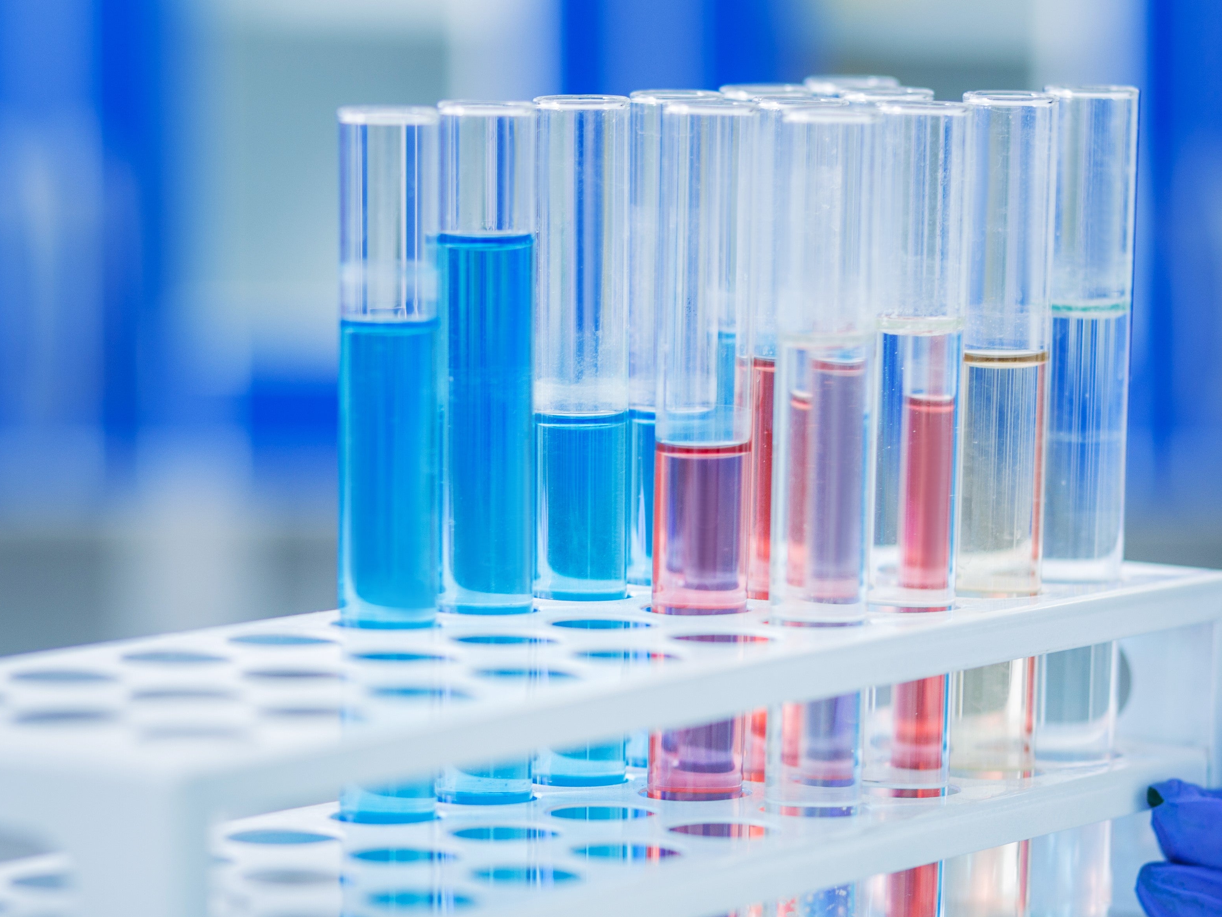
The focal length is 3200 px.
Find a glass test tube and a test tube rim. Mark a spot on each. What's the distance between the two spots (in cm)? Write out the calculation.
Glass test tube: pixel (823, 513), depth ≈ 54.4 cm
Test tube rim: pixel (387, 114), depth ≈ 51.9 cm
Gap across the image ≈ 9.7 cm
Depth gap = 54.4 - 51.9 = 2.5 cm
Total distance = √(gap across the image² + depth gap²) = √(9.7² + 2.5²) = 10.0 cm
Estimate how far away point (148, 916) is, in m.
0.45
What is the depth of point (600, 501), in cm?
55.8
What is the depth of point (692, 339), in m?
0.54
